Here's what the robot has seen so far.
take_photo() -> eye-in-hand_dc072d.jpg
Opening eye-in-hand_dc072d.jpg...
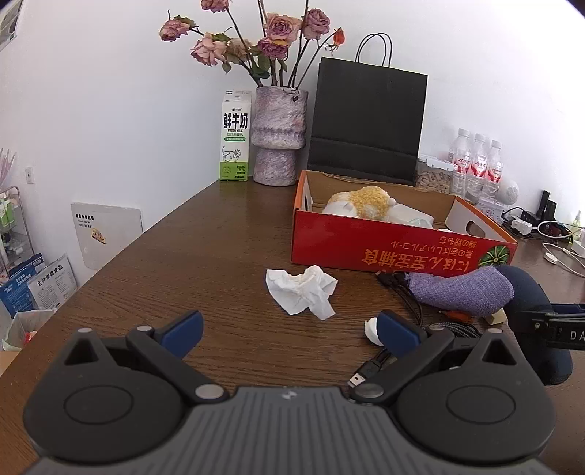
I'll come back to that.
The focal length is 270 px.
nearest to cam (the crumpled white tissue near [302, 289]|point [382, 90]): the crumpled white tissue near [302, 289]
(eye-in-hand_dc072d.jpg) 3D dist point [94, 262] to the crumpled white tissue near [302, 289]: 1.175 metres
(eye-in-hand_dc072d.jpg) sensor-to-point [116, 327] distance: 0.208 metres
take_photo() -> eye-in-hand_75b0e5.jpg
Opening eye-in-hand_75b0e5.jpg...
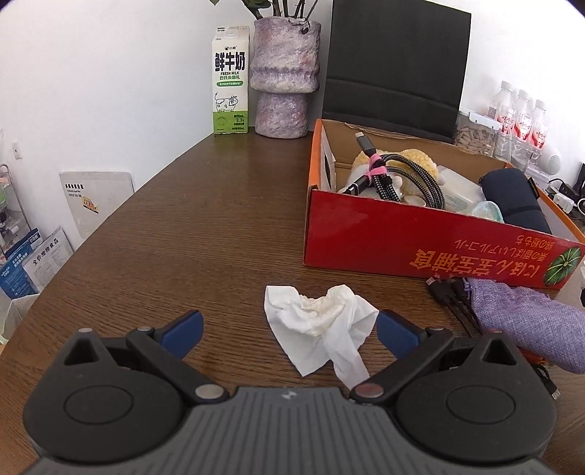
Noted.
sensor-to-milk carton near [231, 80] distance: 0.452 metres
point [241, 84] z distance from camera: 0.459 metres
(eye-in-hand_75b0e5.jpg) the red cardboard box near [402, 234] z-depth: 0.186 metres
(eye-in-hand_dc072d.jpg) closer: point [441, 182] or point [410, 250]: point [410, 250]
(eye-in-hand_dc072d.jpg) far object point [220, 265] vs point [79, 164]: point [79, 164]
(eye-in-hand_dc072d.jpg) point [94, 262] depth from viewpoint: 1.008 metres
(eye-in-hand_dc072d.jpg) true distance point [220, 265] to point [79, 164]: 0.956 metres
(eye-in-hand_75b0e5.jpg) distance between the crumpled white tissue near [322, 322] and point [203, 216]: 0.179 metres
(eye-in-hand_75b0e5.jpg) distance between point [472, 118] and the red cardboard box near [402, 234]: 0.403 metres
